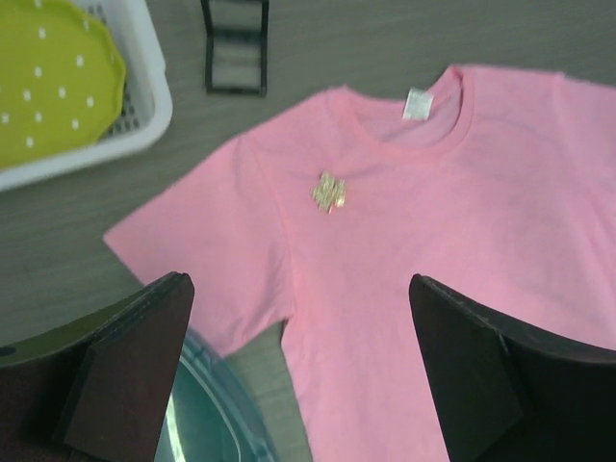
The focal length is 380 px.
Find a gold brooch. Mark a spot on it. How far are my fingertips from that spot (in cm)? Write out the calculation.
Where the fingertips would meet: pixel (300, 279), depth ~ 14.9 cm
Gold brooch: pixel (328, 194), depth ~ 43.6 cm
Ahead = object depth - fingertip depth = 43.6 - 14.9 = 28.7 cm
Right of the fingertips ~ 2.6 cm
Down from the fingertips ~ -6.2 cm
Straight-line distance = sqrt(ahead**2 + right**2 + down**2) = sqrt(28.7**2 + 2.6**2 + (-6.2)**2) = 29.5 cm
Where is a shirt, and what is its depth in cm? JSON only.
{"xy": [486, 197], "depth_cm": 46.0}
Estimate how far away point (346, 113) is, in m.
0.452
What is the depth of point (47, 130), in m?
0.379
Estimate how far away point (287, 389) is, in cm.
40.5
